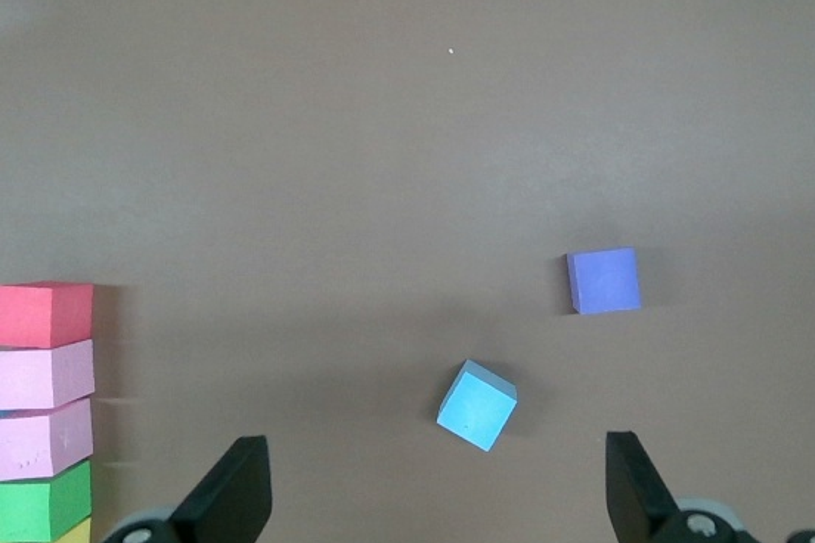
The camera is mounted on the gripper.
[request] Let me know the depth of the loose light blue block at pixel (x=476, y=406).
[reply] Around 56.4 centimetres.
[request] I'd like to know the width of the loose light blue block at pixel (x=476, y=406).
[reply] Around 6.4 centimetres.
